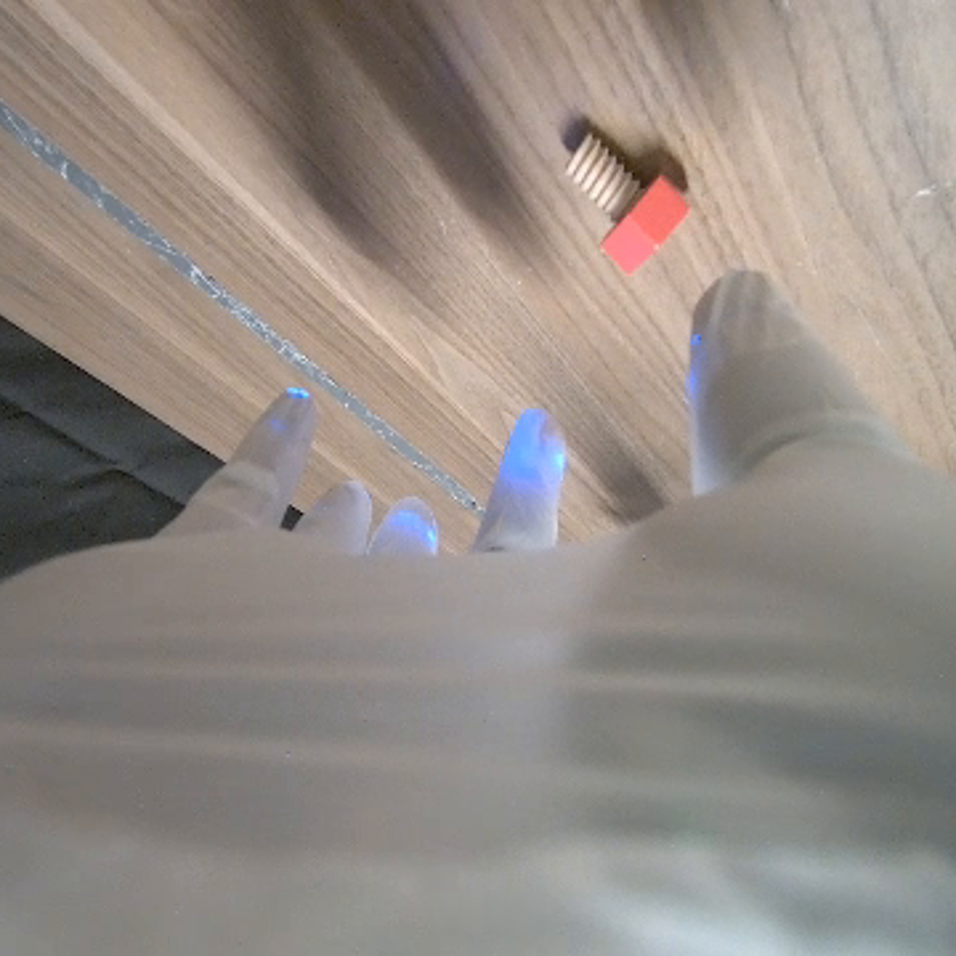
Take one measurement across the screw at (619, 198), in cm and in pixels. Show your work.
True span ≈ 3.3 cm
Opposite edges: (574, 153), (662, 241)
Span in the image = sqrt((662 - 574)^2 + (241 - 153)^2) = 124 px
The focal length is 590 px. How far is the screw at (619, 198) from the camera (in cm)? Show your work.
Distance = focal length * true span / span in the image = 590 * 3.3 / 124 = 15.7 cm
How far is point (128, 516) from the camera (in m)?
0.521
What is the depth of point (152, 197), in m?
0.262
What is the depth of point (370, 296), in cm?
26.5
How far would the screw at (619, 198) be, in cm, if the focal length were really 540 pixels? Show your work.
Distance = focal length * true span / span in the image = 540 * 3.3 / 124 = 14.4 cm
